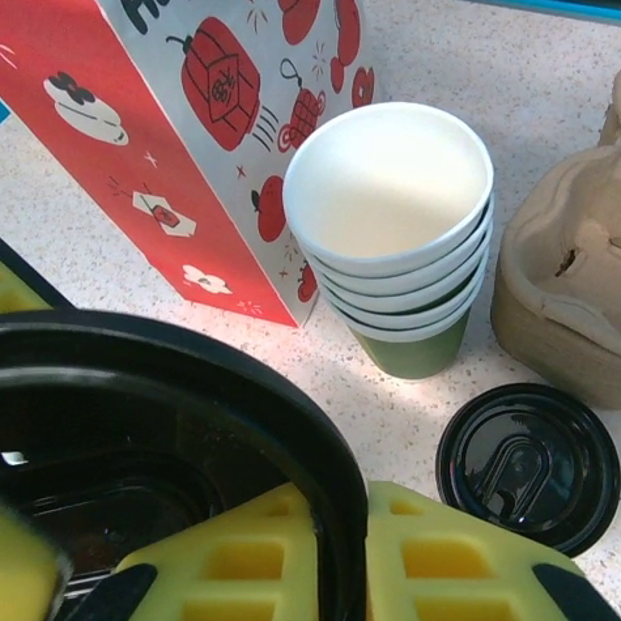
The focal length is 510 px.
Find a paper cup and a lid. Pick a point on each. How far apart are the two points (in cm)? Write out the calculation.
Paper cup: pixel (388, 186), depth ≈ 23.3 cm
Lid: pixel (528, 463), depth ≈ 27.3 cm
Offset across the image ≈ 15.9 cm
Depth offset = 27.3 - 23.3 = 4.0 cm
Distance = sqrt(offset across the image^2 + depth offset^2) = sqrt(15.9^2 + 4.0^2) = 16.4 cm
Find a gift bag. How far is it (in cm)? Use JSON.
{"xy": [177, 105], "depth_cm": 21.1}
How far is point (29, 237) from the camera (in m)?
0.503
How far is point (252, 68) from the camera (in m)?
0.250
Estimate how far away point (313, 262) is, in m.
0.222
